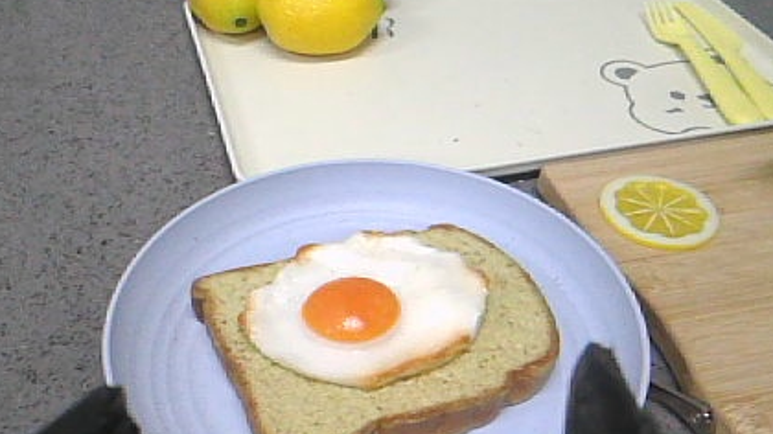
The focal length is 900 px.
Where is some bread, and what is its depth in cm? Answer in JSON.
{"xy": [317, 429], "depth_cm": 34.2}
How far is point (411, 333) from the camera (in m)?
0.368
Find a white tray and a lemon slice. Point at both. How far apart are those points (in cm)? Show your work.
White tray: pixel (508, 65), depth ≈ 60.7 cm
Lemon slice: pixel (659, 212), depth ≈ 45.7 cm
Difference across the image ≈ 11.9 cm
Depth difference = 60.7 − 45.7 = 15.0 cm
Straight-line distance = √(difference across the image² + depth difference²) = √(11.9² + 15.0²) = 19.1 cm
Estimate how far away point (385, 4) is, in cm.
61.3
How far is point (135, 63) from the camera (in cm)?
60.0
